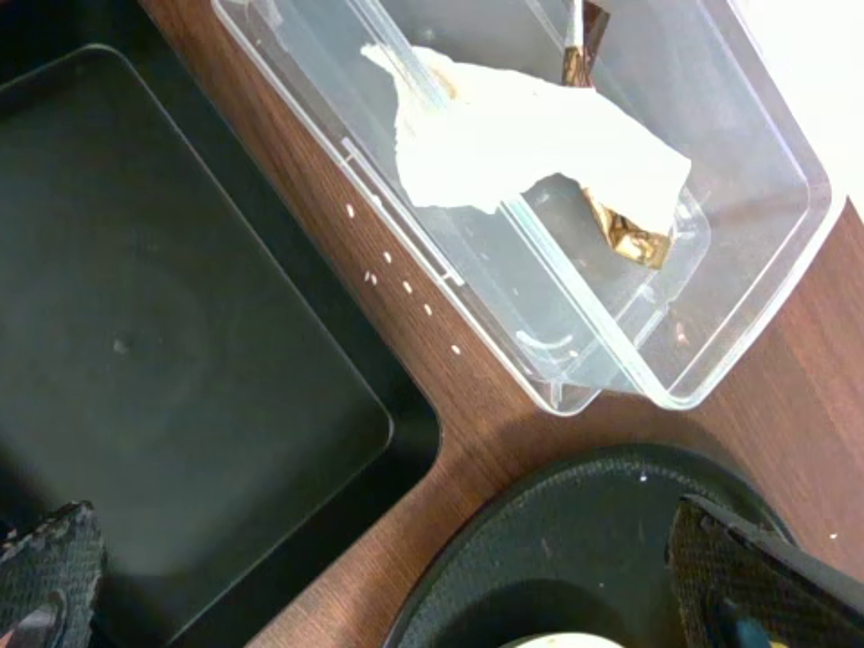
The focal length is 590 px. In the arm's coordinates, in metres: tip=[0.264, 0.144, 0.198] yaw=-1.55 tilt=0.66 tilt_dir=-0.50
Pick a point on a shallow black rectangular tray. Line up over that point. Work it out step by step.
Shallow black rectangular tray: pixel (98, 342)
Going straight down, the gripper lands at: (234, 432)
Error right in the image ≈ -0.063 m
Error up in the image ≈ 0.042 m
Image right, in the arm's axes = (cos(yaw), sin(yaw)) = (cos(-1.55), sin(-1.55)) = (0.021, -1.000)
Image up, in the arm's axes = (-sin(yaw), cos(yaw)) = (1.000, 0.021)
Move = error right · image right + error up · image up = -0.063 · (0.021, -1.000) + 0.042 · (1.000, 0.021) = (0.041, 0.064) m
Target = tip + move = (0.264, 0.144) + (0.041, 0.064) = (0.305, 0.208) m
Length of the move = √(0.041² + 0.064²) = 0.076 m
Lined up already (within 0.02 m)? 0.076 ≥ 0.02, so no
